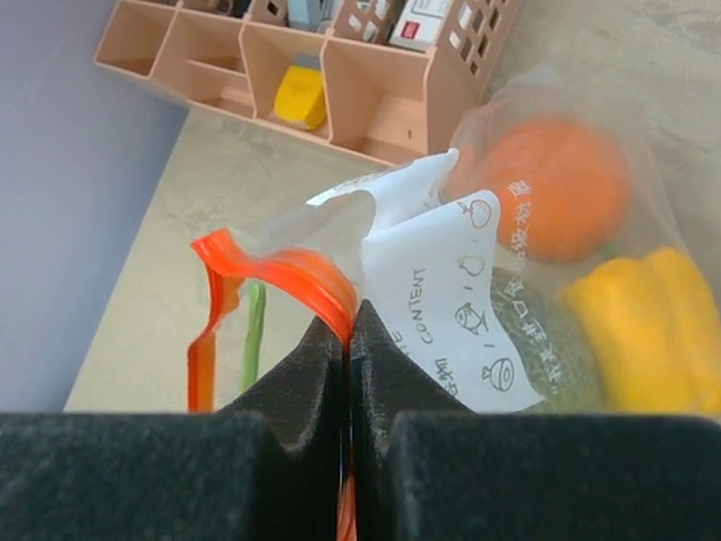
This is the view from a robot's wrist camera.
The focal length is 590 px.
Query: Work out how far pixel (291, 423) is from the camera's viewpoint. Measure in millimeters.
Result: about 75 mm
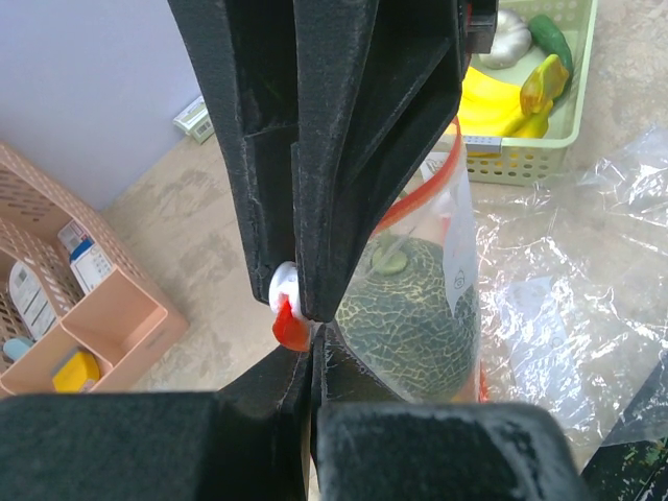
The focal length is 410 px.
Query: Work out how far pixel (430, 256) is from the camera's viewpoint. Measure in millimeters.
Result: about 201 mm
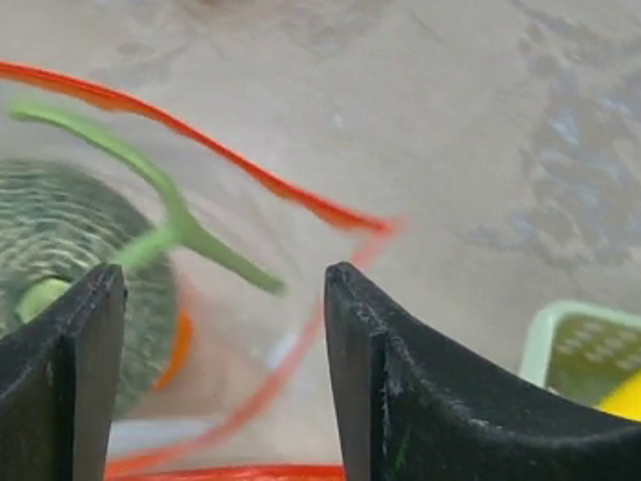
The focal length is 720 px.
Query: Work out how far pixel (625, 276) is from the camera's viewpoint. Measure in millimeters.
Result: about 429 mm
